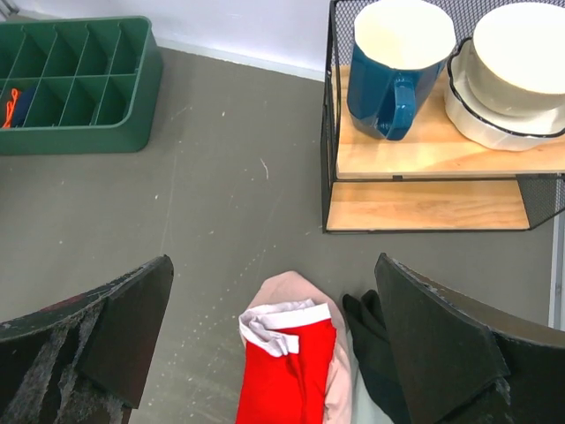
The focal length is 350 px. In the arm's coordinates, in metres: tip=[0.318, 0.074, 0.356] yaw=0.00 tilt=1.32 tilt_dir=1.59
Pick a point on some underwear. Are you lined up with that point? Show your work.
Underwear: pixel (287, 375)
Where the gripper would land if it went straight down: (290, 336)
Offset right in the picture ≈ -0.004 m
Offset up in the picture ≈ -0.043 m
Picture right, in the arm's axes = (cos(yaw), sin(yaw)) = (cos(0.00), sin(0.00)) = (1.000, 0.000)
Picture up, in the arm's axes = (-sin(yaw), cos(yaw)) = (0.000, 1.000)
Move = offset right × picture right + offset up × picture up = -0.004 × (1.000, 0.000) + (-0.043) × (0.000, 1.000) = (-0.004, -0.043) m
Goal = tip + move = (0.318, 0.074) + (-0.004, -0.043) = (0.314, 0.031) m
Length of the move = √((-0.004)² + (-0.043)²) = 0.043 m
Lined up (within 0.02 m)? 0.043 ≥ 0.02, so no
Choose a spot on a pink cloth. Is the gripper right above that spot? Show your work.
Pink cloth: pixel (291, 286)
Where the gripper would land if it went straight down: (290, 336)
Offset right in the picture ≈ 0.001 m
Offset up in the picture ≈ 0.069 m
Picture right, in the arm's axes = (cos(yaw), sin(yaw)) = (cos(0.00), sin(0.00)) = (1.000, 0.000)
Picture up, in the arm's axes = (-sin(yaw), cos(yaw)) = (0.000, 1.000)
Move = offset right × picture right + offset up × picture up = 0.001 × (1.000, 0.000) + 0.069 × (0.000, 1.000) = (0.001, 0.069) m
Goal = tip + move = (0.318, 0.074) + (0.001, 0.069) = (0.319, 0.143) m
Length of the move = √(0.001² + 0.069²) = 0.069 m
Lined up (within 0.02 m)? 0.069 ≥ 0.02, so no
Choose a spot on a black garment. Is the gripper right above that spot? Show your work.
Black garment: pixel (371, 345)
Where the gripper would land if it went straight down: (290, 336)
Offset right in the picture ≈ 0.096 m
Offset up in the picture ≈ -0.010 m
Picture right, in the arm's axes = (cos(yaw), sin(yaw)) = (cos(0.00), sin(0.00)) = (1.000, 0.000)
Picture up, in the arm's axes = (-sin(yaw), cos(yaw)) = (0.000, 1.000)
Move = offset right × picture right + offset up × picture up = 0.096 × (1.000, 0.000) + (-0.010) × (0.000, 1.000) = (0.096, -0.010) m
Goal = tip + move = (0.318, 0.074) + (0.096, -0.010) = (0.414, 0.064) m
Length of the move = √(0.096² + (-0.010)²) = 0.097 m
Lined up (within 0.02 m)? 0.097 ≥ 0.02, so no
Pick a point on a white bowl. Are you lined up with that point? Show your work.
White bowl: pixel (516, 71)
Where the gripper would land if it went straight down: (290, 336)
Offset right in the picture ≈ 0.208 m
Offset up in the picture ≈ 0.202 m
Picture right, in the arm's axes = (cos(yaw), sin(yaw)) = (cos(0.00), sin(0.00)) = (1.000, 0.000)
Picture up, in the arm's axes = (-sin(yaw), cos(yaw)) = (0.000, 1.000)
Move = offset right × picture right + offset up × picture up = 0.208 × (1.000, 0.000) + 0.202 × (0.000, 1.000) = (0.208, 0.202) m
Goal = tip + move = (0.318, 0.074) + (0.208, 0.202) = (0.526, 0.276) m
Length of the move = √(0.208² + 0.202²) = 0.290 m
Lined up (within 0.02 m)? 0.290 ≥ 0.02, so no
